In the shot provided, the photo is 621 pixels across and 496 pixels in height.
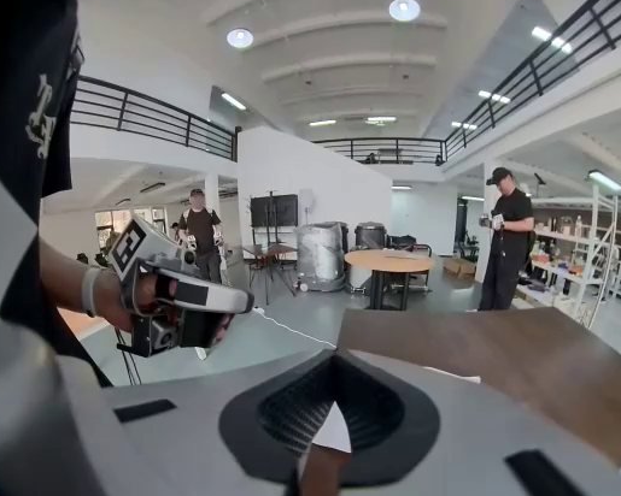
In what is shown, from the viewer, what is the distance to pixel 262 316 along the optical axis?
2.173 m

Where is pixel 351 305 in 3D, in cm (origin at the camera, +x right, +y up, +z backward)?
(55.3, -78.3, -235.5)

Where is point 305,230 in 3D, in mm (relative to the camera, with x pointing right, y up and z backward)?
(-75, 268, -2782)

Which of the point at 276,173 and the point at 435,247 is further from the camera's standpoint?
the point at 435,247

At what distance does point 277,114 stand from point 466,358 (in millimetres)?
8443

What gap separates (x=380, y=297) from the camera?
174.7 cm

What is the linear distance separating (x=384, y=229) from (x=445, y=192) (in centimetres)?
411.0

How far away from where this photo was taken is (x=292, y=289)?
2859 mm

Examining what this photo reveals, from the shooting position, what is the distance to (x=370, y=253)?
2088 mm

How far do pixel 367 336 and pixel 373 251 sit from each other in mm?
1761

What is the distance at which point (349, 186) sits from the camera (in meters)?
3.957

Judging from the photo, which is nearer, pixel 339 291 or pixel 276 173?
pixel 339 291

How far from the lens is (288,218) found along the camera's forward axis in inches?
162.03

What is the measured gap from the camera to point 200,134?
380.8 centimetres

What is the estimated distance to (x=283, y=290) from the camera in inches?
116.16

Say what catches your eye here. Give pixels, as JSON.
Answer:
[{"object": "book", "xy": [461, 378]}]

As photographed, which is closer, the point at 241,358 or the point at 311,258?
the point at 241,358

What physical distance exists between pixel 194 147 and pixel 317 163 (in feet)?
9.649
